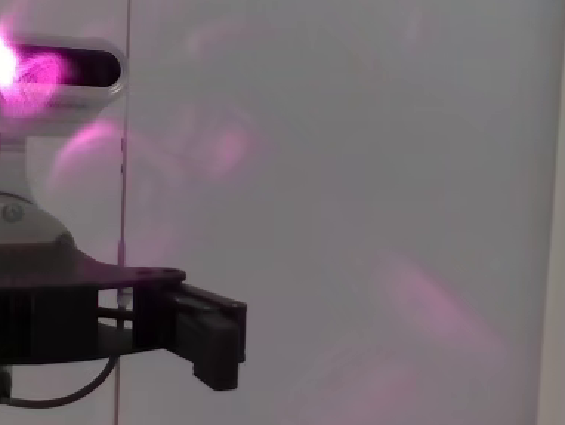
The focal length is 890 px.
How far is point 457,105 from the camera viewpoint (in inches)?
30.52

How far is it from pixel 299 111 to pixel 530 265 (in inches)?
9.80

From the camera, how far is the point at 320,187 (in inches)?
29.79

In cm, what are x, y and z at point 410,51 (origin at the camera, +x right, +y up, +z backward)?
(10.7, 13.5, -76.0)

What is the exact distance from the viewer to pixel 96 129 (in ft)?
2.320

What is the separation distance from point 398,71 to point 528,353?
27.7cm

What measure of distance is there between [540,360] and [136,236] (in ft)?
1.211

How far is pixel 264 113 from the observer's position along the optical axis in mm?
738

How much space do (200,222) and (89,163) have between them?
0.102 m

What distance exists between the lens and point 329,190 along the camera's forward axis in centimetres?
75.8

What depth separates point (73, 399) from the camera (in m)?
0.723

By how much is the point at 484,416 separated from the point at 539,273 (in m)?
0.137

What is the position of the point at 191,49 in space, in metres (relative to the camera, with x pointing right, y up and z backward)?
(-0.073, 0.130, -0.717)

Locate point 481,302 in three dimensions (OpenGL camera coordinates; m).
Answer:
(0.175, -0.080, -0.800)

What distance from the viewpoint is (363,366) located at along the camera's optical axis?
2.569 ft

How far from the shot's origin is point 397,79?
2.495ft

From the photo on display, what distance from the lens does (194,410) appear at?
75.4 cm
